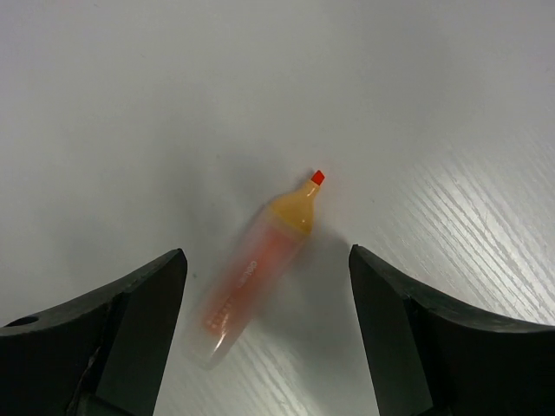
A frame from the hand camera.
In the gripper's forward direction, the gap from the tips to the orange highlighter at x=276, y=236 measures 1.1cm.
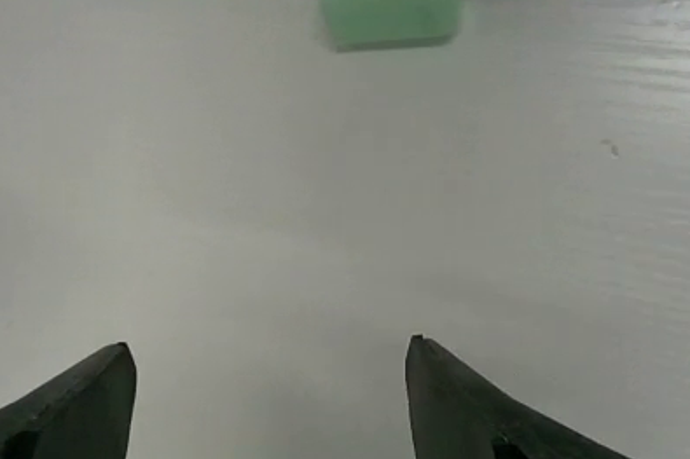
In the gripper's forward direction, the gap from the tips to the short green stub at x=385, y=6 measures 11.6cm.
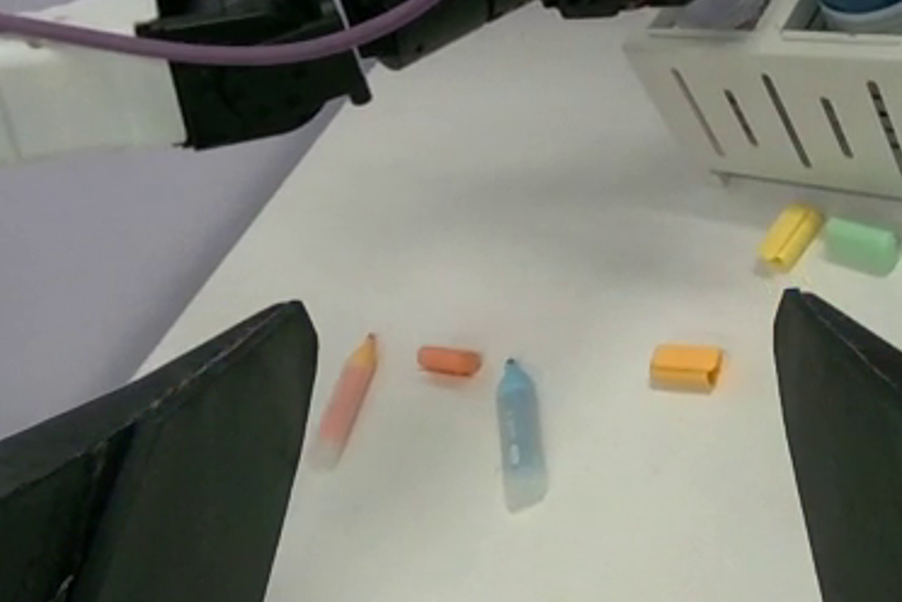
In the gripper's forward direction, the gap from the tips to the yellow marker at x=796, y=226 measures 26.7cm.
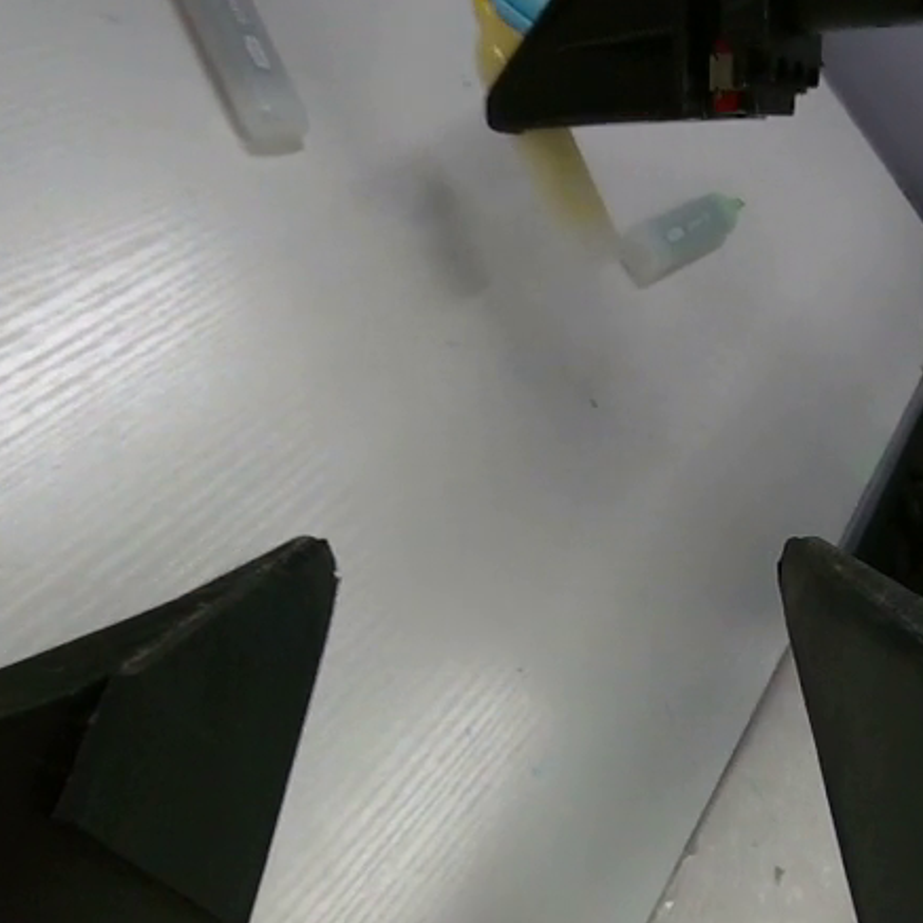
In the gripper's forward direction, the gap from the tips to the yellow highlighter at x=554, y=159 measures 26.7cm.
